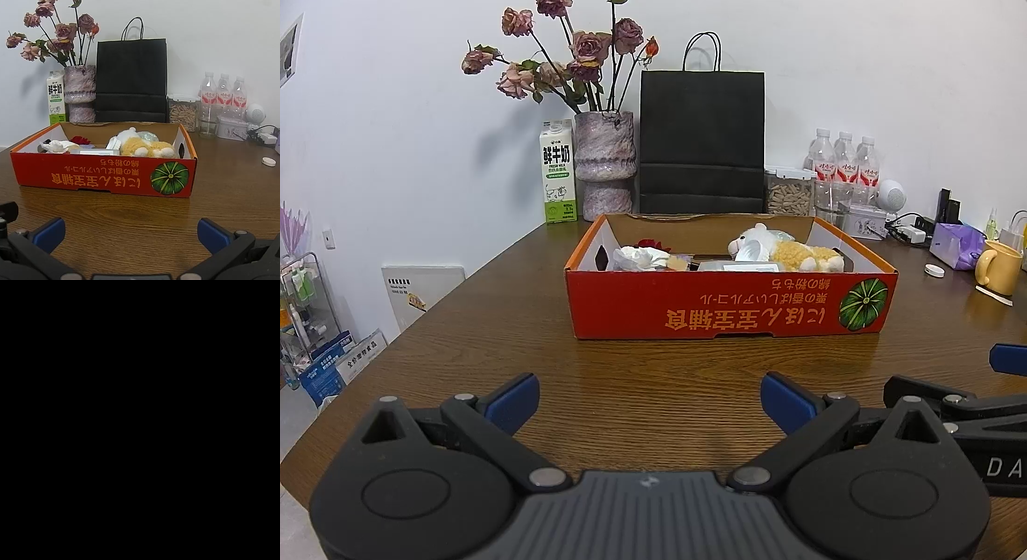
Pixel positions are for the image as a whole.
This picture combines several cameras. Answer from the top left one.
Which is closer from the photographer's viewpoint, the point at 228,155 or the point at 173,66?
the point at 228,155

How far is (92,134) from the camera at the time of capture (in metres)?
0.542

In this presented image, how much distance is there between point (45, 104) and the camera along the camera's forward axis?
90.9 cm

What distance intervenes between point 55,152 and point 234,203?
35.6cm

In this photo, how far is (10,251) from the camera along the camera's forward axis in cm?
6.4

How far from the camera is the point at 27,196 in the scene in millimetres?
314

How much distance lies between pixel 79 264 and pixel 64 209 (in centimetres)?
11.3

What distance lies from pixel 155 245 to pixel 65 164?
0.631 feet

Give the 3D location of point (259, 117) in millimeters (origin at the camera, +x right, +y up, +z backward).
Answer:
(458, 103, -684)

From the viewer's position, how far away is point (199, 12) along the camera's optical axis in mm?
673

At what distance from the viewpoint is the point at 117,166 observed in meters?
0.310

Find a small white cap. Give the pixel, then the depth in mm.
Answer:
[269,161], 462 mm

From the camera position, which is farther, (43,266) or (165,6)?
(165,6)

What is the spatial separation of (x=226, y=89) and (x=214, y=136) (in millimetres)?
199

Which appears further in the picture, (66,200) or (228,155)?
(228,155)

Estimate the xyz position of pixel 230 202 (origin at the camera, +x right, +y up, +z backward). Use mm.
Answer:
(155, -102, -311)

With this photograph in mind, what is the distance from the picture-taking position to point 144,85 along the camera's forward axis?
695 mm

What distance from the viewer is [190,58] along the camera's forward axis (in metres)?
0.741
